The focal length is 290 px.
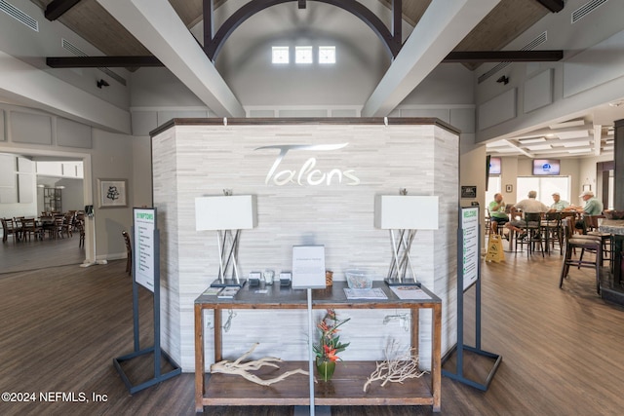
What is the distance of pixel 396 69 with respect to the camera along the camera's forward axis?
14.8ft

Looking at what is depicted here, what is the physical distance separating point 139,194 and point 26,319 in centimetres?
417

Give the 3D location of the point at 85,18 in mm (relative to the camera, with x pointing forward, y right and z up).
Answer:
(5328, -4103, 3424)

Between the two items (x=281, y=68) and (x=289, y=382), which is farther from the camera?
(x=281, y=68)

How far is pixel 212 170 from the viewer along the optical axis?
7.86ft

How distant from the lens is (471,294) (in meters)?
4.31

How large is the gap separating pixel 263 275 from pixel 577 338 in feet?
10.7

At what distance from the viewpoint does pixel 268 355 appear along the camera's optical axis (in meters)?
2.44

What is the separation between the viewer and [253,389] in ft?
6.76

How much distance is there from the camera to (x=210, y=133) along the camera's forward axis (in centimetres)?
238

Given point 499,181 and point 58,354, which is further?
point 499,181

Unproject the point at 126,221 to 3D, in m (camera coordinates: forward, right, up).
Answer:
(7.09, -4.47, -0.33)

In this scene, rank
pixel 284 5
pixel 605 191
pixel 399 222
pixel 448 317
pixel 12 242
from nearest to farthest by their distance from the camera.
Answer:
pixel 399 222
pixel 448 317
pixel 284 5
pixel 12 242
pixel 605 191

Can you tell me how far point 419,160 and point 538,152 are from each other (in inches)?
497

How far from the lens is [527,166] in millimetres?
12977

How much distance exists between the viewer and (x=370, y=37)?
6984 mm

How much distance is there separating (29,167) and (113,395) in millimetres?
13961

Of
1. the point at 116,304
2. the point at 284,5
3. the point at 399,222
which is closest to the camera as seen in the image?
the point at 399,222

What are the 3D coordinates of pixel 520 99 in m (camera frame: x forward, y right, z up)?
(5.70, 4.03, 2.09)

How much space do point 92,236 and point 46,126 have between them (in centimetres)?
235

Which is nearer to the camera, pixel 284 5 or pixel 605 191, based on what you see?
pixel 284 5

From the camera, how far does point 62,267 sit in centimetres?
609

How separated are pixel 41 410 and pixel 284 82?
6756 mm
